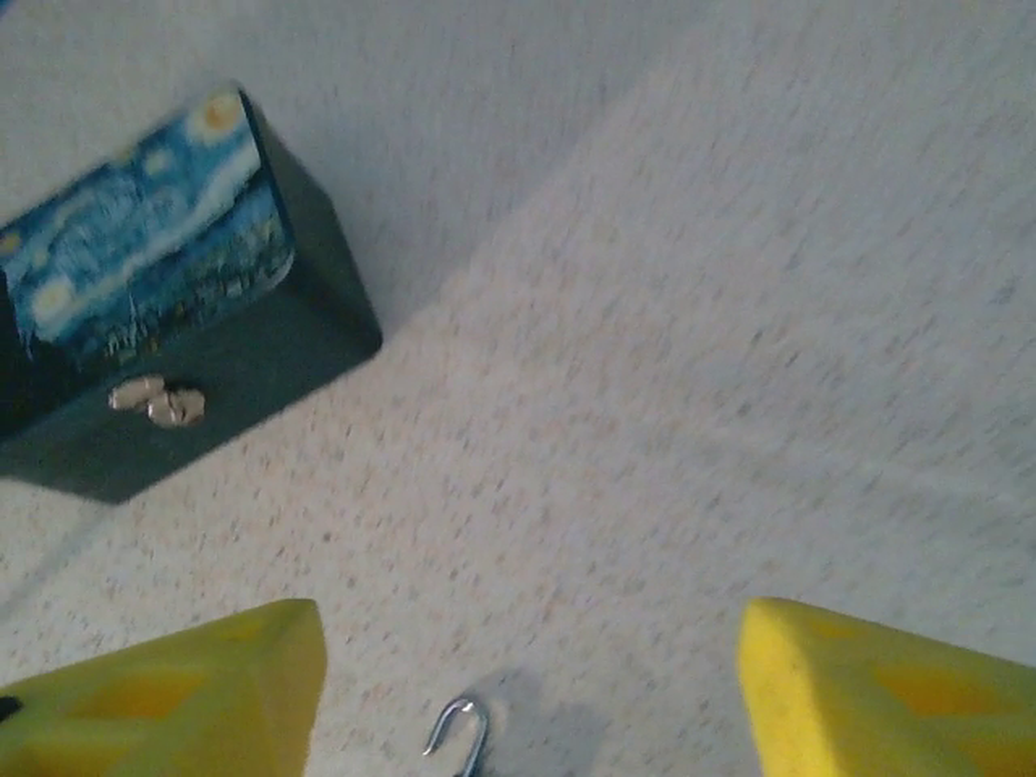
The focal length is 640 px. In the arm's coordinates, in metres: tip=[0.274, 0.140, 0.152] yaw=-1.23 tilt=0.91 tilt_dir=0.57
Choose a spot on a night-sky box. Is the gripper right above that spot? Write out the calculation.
Night-sky box: at (162, 324)
Where the gripper would land: (644, 655)
Offset right in the image: about -0.168 m
Offset up in the image: about 0.119 m
Image right, in the arm's axes = (cos(yaw), sin(yaw)) = (cos(-1.23), sin(-1.23)) = (0.334, -0.942)
Image up, in the arm's axes = (-sin(yaw), cos(yaw)) = (0.942, 0.334)
Move = offset right * image right + offset up * image up = -0.168 * (0.334, -0.942) + 0.119 * (0.942, 0.334) = (0.056, 0.198) m
Goal = tip + move = (0.274, 0.140) + (0.056, 0.198) = (0.330, 0.338) m
Distance to move = sqrt(0.056^2 + 0.198^2) = 0.206 m
Lined up (within 0.02 m)? 0.206 >= 0.02, so no
